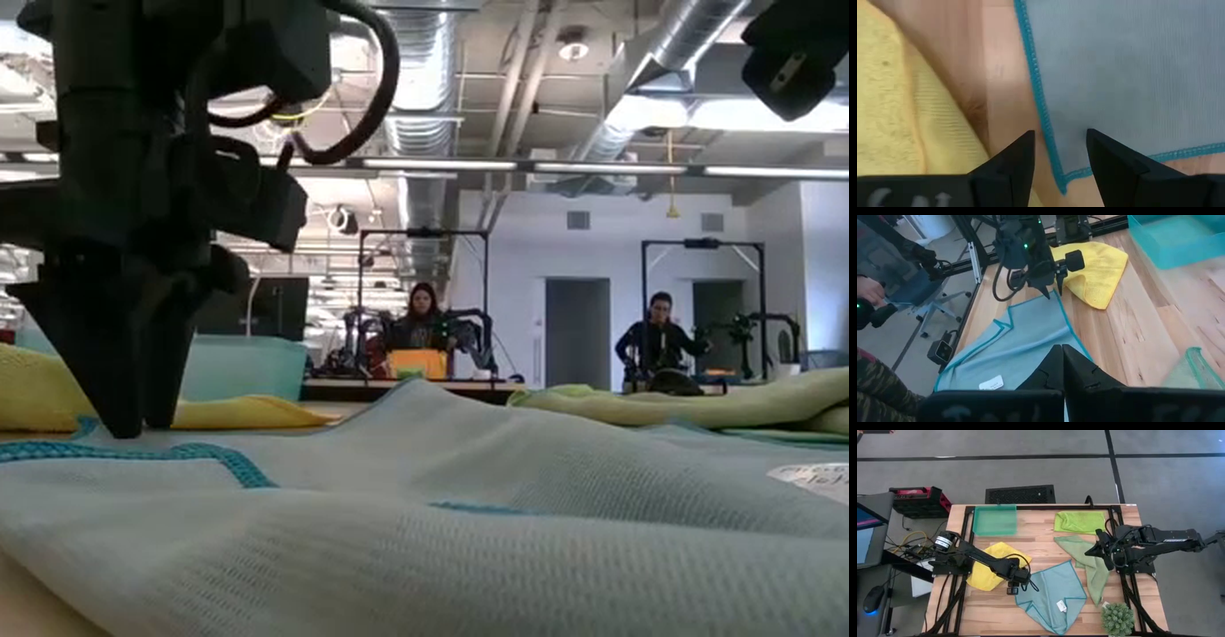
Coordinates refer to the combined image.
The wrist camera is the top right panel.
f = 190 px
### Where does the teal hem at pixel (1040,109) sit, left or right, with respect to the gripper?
Left.

